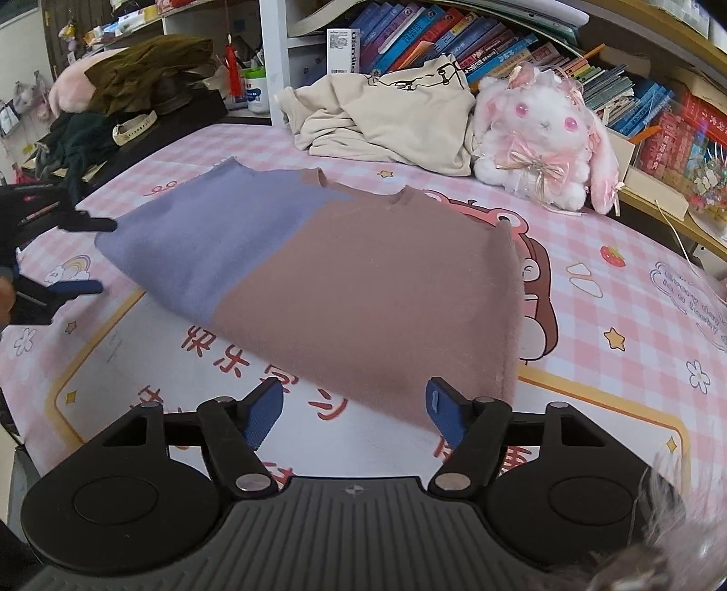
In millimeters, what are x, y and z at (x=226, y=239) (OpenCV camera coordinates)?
(-113, -57, 290)

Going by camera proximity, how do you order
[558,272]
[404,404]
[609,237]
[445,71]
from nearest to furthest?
[404,404]
[558,272]
[609,237]
[445,71]

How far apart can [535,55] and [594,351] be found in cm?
43.1

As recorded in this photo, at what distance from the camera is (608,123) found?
0.345 metres

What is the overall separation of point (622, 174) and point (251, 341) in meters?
0.517

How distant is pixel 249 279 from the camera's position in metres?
0.259

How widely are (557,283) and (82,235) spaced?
0.565 meters

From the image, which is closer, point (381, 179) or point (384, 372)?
point (384, 372)

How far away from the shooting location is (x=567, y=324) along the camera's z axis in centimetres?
24.3

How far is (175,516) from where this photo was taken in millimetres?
43

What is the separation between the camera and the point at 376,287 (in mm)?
232

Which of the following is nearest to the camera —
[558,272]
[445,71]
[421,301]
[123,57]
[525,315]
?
[421,301]

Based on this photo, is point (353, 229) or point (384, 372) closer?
point (384, 372)

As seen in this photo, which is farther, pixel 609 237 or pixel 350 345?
pixel 609 237

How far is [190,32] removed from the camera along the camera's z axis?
0.597m

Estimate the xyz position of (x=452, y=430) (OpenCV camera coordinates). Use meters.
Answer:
(0.032, 0.041, 0.100)

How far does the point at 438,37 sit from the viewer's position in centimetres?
39.5

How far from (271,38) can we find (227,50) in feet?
0.463

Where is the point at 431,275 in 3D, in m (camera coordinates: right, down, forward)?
(0.057, -0.020, 0.237)

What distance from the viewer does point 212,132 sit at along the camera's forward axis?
56.8cm

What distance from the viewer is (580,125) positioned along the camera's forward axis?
0.930 ft

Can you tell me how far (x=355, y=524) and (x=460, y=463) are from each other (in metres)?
0.027

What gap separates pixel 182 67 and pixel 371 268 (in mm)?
650
